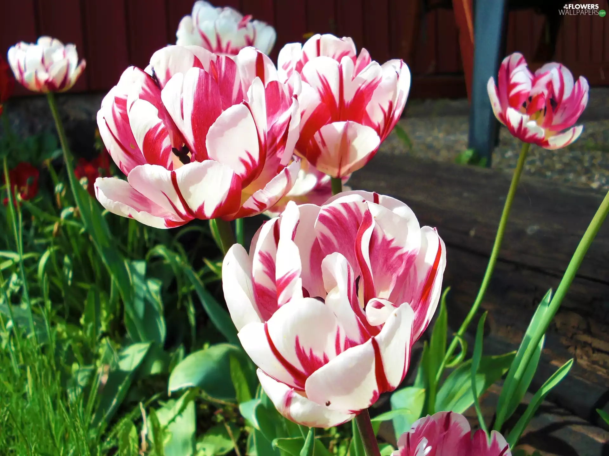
Q: between the tulip leaf near [530, 370] and the tulip petal near [189, 188] which is further from camera
Reply in plain English.
A: The tulip leaf is further.
Q: Teleop here, how wide is the pink and white tulip near [334, 302] so I can set the jaws? No need to be exact. Reply in plain English.
A: Close to 97 millimetres.
